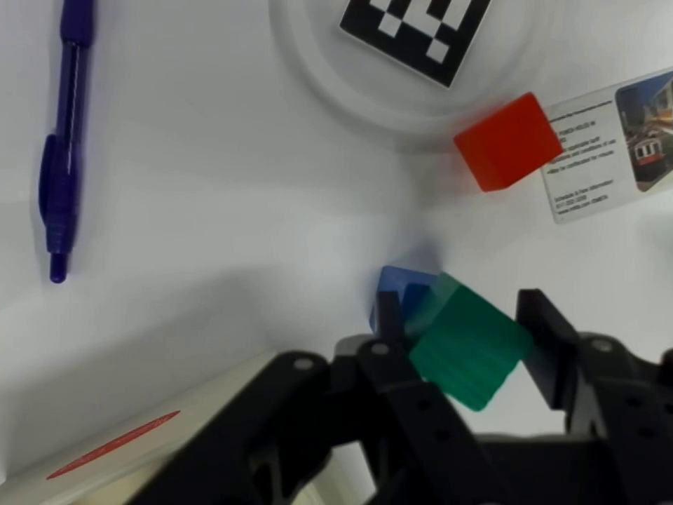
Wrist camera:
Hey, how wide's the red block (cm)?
~3.8 centimetres

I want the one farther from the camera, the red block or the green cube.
The red block

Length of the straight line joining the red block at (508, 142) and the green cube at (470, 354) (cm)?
~9.8 centimetres

